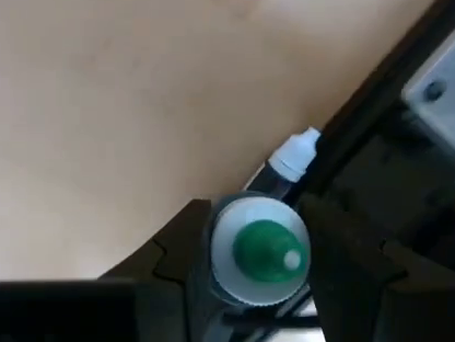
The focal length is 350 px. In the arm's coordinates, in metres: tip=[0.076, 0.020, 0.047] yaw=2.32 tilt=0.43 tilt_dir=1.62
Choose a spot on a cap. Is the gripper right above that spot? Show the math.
Cap: pixel (225, 266)
Where the gripper would land: (205, 118)
Error right in the picture ~ -0.019 m (measured parallel to the ground, though from here the point appears right of the landing spot)
Error up in the picture ~ 0.008 m (measured parallel to the ground, though from here the point appears below the landing spot)
Picture right, in the arm's axes = (cos(yaw), sin(yaw)) = (cos(2.32), sin(2.32)) = (-0.681, 0.732)
Picture up, in the arm's axes = (-sin(yaw), cos(yaw)) = (-0.732, -0.681)
Move = error right * picture right + error up * picture up = -0.019 * (-0.681, 0.732) + 0.008 * (-0.732, -0.681) = (0.007, -0.019) m
Target = tip + move = (0.076, 0.020) + (0.007, -0.019) = (0.083, 0.001) m
Length of the move = sqrt(0.007**2 + (-0.019)**2) = 0.02025 m
Lined up (within 0.02 m)? 0.02025 >= 0.02, so no
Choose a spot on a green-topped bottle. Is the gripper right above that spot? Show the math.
Green-topped bottle: pixel (259, 249)
Where the gripper would land: (205, 118)
Error right in the picture ~ -0.010 m (measured parallel to the ground, though from here the point appears right of the landing spot)
Error up in the picture ~ 0.012 m (measured parallel to the ground, though from here the point appears below the landing spot)
Picture right, in the arm's axes = (cos(yaw), sin(yaw)) = (cos(2.32), sin(2.32)) = (-0.681, 0.732)
Picture up, in the arm's axes = (-sin(yaw), cos(yaw)) = (-0.732, -0.681)
Move = error right * picture right + error up * picture up = -0.010 * (-0.681, 0.732) + 0.012 * (-0.732, -0.681) = (-0.002, -0.015) m
Target = tip + move = (0.076, 0.020) + (-0.002, -0.015) = (0.074, 0.005) m
Length of the move = sqrt((-0.002)**2 + (-0.015)**2) = 0.015 m
Lined up (within 0.02 m)? 0.015 < 0.02, so yes
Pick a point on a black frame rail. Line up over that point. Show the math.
Black frame rail: pixel (342, 133)
Where the gripper would land: (205, 118)
Error right in the picture ~ 0.063 m
Error up in the picture ~ -0.013 m
Picture right, in the arm's axes = (cos(yaw), sin(yaw)) = (cos(2.32), sin(2.32)) = (-0.681, 0.732)
Picture up, in the arm's axes = (-sin(yaw), cos(yaw)) = (-0.732, -0.681)
Move = error right * picture right + error up * picture up = 0.063 * (-0.681, 0.732) + (-0.013) * (-0.732, -0.681) = (-0.033, 0.055) m
Target = tip + move = (0.076, 0.020) + (-0.033, 0.055) = (0.043, 0.075) m
Length of the move = sqrt((-0.033)**2 + 0.055**2) = 0.064 m
Lined up before the move (within 0.02 m)? 0.064 >= 0.02, so no
